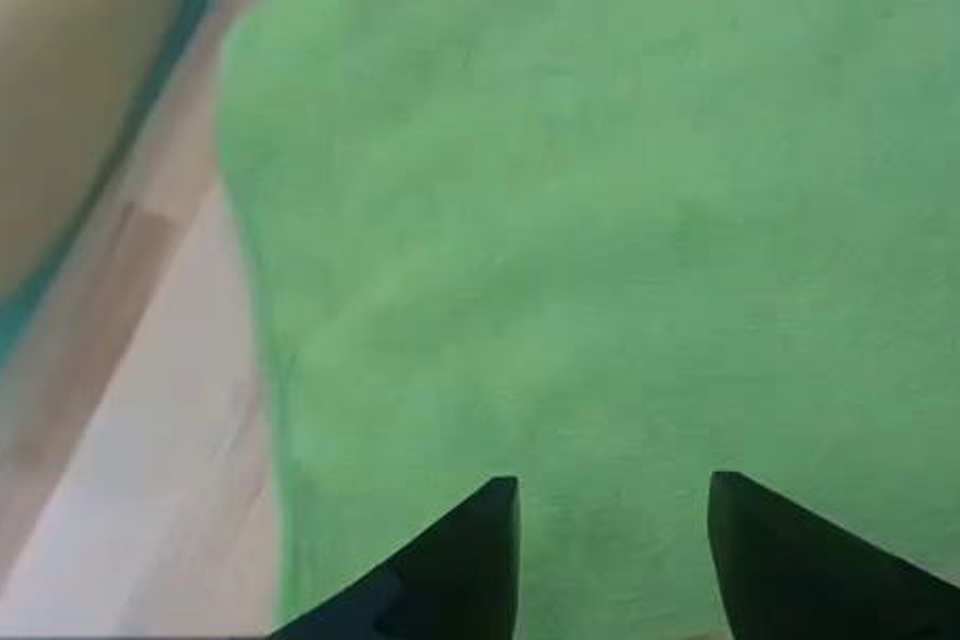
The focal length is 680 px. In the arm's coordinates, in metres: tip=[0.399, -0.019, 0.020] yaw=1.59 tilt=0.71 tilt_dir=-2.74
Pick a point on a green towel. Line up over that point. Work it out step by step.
Green towel: pixel (900, 158)
Where the gripper would land: (636, 519)
Error right in the image ≈ 0.054 m
Error up in the image ≈ 0.064 m
Image right, in the arm's axes = (cos(yaw), sin(yaw)) = (cos(1.59), sin(1.59)) = (-0.019, 1.000)
Image up, in the arm's axes = (-sin(yaw), cos(yaw)) = (-1.000, -0.019)
Move = error right * image right + error up * image up = 0.054 * (-0.019, 1.000) + 0.064 * (-1.000, -0.019) = (-0.065, 0.053) m
Target = tip + move = (0.399, -0.019) + (-0.065, 0.053) = (0.334, 0.034) m
Length of the move = sqrt((-0.065)^2 + 0.053^2) = 0.084 m
Lined up before the move (within 0.02 m)? 0.084 >= 0.02, so no
